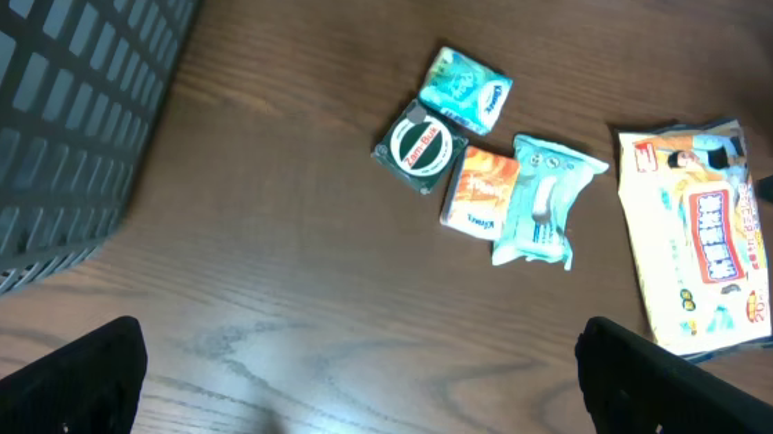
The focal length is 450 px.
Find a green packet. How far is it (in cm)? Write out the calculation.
Location: (419, 148)
Edge pixels: (398, 175), (442, 120)
Size in the image = sqrt((442 - 398)^2 + (175 - 120)^2) = 70 px
True size ≈ 6.4 cm
Depth = focal length * true size / size in the image = 450 * 6.4 / 70 = 41.1 cm
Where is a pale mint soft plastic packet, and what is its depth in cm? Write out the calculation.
Location: (557, 170)
Edge pixels: (540, 259), (562, 146)
Size in the image = sqrt((562 - 540)^2 + (259 - 146)^2) = 115 px
True size ≈ 10.5 cm
Depth = focal length * true size / size in the image = 450 * 10.5 / 115 = 41.1 cm
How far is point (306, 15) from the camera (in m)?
0.431
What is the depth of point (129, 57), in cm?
28.5
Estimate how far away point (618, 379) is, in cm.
8.1
